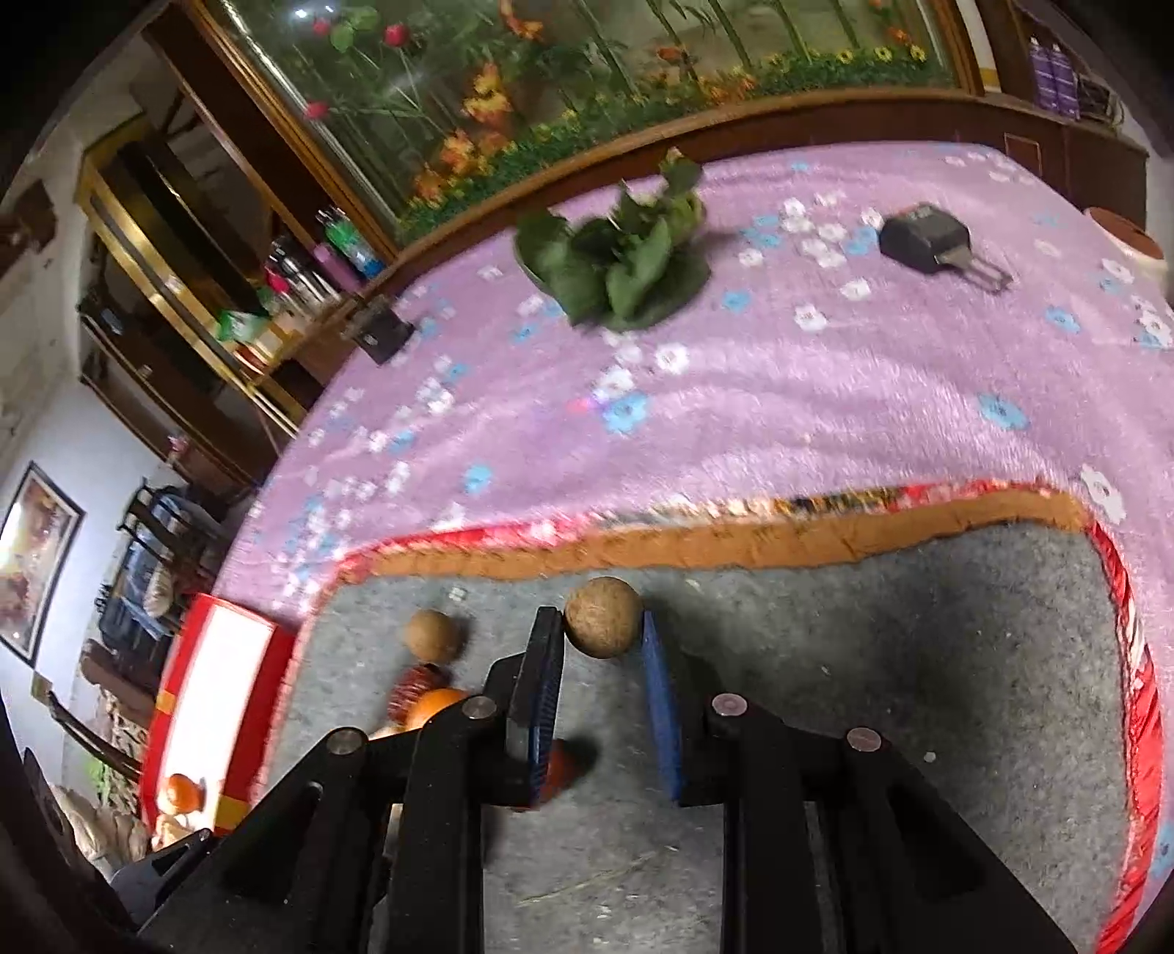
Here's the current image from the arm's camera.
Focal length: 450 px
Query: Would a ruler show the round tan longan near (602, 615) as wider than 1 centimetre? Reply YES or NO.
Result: YES.
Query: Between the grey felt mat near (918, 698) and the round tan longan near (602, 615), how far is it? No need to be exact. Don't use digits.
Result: Nine centimetres.
